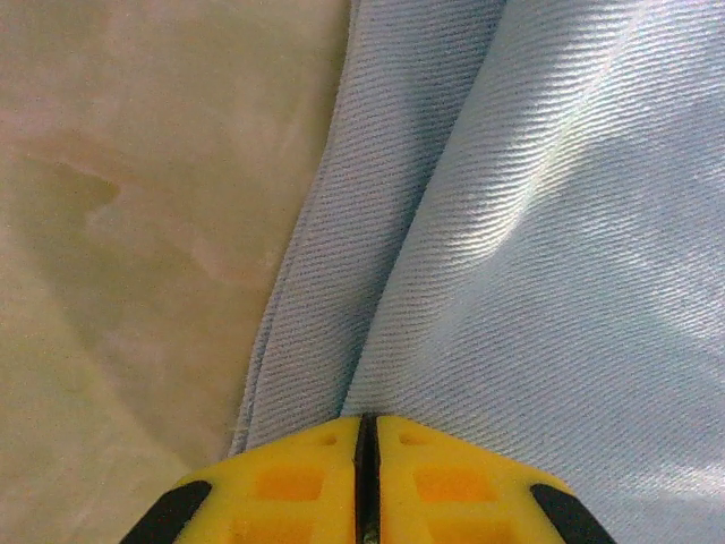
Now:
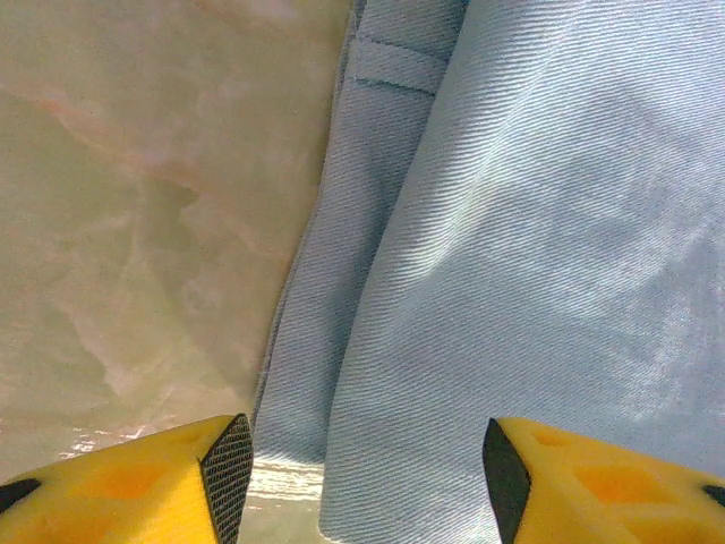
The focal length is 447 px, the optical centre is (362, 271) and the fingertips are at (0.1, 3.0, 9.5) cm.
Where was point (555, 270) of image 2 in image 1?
[669, 267]
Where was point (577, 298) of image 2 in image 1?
[696, 309]
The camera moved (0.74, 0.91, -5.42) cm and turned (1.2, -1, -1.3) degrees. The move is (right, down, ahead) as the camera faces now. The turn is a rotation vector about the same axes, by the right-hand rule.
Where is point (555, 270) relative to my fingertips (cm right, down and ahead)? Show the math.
Match in image 1: (669, 267)
Lens distortion: small
With the camera's turn undone = (669, 267) rotated by (-1.2, 1, 1.3) degrees = (681, 284)
Shift in x = 681 − 555 = 126 px
Pixels from centre = 681 − 362 = 319 px
Depth = (focal length × move right − pixels from centre × move ahead) / shift = (447 × 0.74 − 319 × (-5.42)) / 126 = (330.78 − (-1728.98)) / 126 = 2059.76 / 126 = 16.3 cm
Right of the camera = (x − centre x) × depth / focal length = (555 − 362) × 16.3 / 447 = 7.0 cm
Down from the camera = (y − centre y) × depth / focal length = (270 − 271) × 16.3 / 447 = 0.0 cm
Offset = (right, down, depth) − fingertips = (7.0, 0.0, 16.3) − (0.1, 3.0, 9.5) = (6.9, -3.0, 6.8) cm
Between the fingers? no
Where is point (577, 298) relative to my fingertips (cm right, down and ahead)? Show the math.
Match in image 1: (696, 309)
Lens distortion: small
With the camera's turn undone = (696, 309) rotated by (-1.2, 1, 1.3) degrees = (708, 327)
Shift in x = 708 − 577 = 131 px
Pixels from centre = 708 − 362 = 346 px
Depth = (focal length × move right − pixels from centre × move ahead) / shift = (447 × 0.74 − 346 × (-5.42)) / 131 = (330.78 − (-1875.32)) / 131 = 2206.1 / 131 = 16.8 cm
Right of the camera = (x − centre x) × depth / focal length = (577 − 362) × 16.8 / 447 = 8.1 cm
Down from the camera = (y − centre y) × depth / focal length = (298 − 271) × 16.8 / 447 = 1.0 cm
Offset = (right, down, depth) − fingertips = (8.1, 1.0, 16.8) − (0.1, 3.0, 9.5) = (8.0, -2.0, 7.3) cm
Between the fingers? no
